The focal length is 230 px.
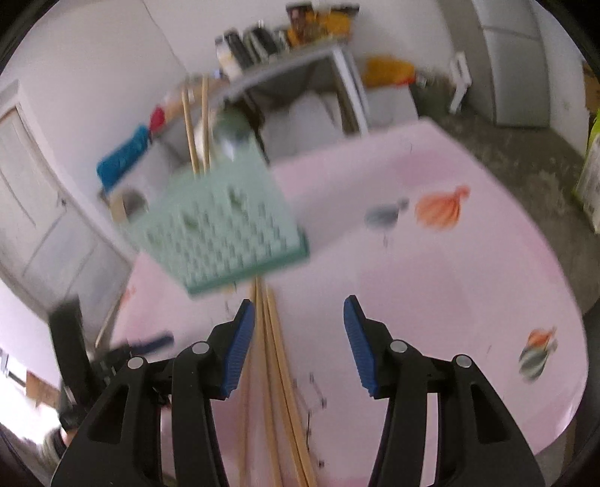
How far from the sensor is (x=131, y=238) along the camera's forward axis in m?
0.223

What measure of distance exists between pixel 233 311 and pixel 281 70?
2.756 ft

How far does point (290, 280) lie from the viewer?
0.259 metres

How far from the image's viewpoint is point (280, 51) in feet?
2.391

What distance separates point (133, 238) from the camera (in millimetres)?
224

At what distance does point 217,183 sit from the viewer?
0.192 m

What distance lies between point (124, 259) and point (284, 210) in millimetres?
1955

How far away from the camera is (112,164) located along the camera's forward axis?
79.4cm

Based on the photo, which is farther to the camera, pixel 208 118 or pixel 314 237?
pixel 314 237

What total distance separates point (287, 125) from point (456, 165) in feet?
3.979

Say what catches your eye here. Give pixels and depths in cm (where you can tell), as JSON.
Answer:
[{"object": "holder", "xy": [224, 224], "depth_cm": 22.6}, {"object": "cluttered side table", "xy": [293, 49]}]

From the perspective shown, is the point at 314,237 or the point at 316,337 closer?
the point at 316,337

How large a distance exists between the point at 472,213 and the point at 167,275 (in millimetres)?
484

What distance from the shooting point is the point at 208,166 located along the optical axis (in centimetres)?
21.5

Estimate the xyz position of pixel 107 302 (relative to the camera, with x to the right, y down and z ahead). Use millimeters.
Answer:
(-1550, 445, 1370)

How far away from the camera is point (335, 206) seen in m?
0.315

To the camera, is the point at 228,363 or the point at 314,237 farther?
the point at 314,237

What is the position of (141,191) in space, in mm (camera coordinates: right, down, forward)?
(-717, -258, 871)
